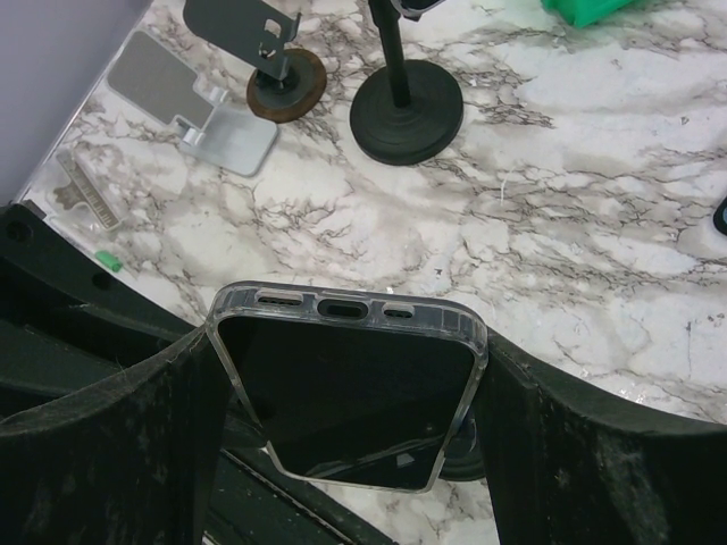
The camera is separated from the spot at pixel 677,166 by 36.5 cm.
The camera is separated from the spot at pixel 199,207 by 47.8 cm.
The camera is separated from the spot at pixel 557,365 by 34.9 cm.
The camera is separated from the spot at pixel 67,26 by 57.0 cm.
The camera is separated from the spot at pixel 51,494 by 6.1 cm.
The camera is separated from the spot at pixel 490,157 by 41.0 cm.
